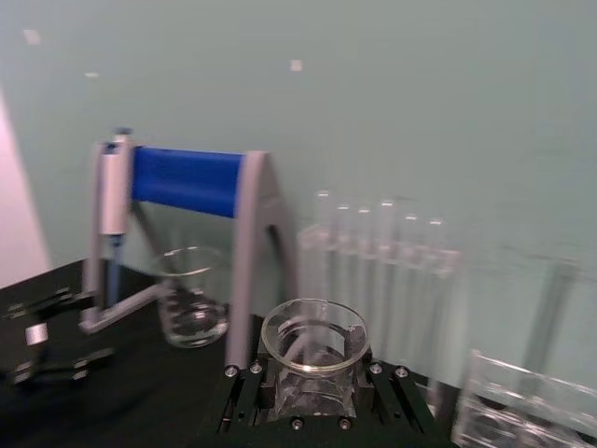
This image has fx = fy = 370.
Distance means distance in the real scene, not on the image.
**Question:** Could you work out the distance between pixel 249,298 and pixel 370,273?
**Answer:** 151 millimetres.

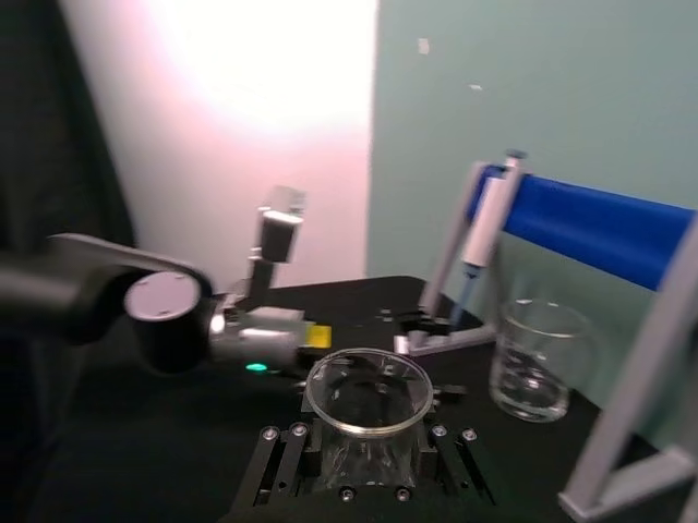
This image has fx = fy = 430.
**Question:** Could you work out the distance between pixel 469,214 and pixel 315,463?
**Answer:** 453 millimetres.

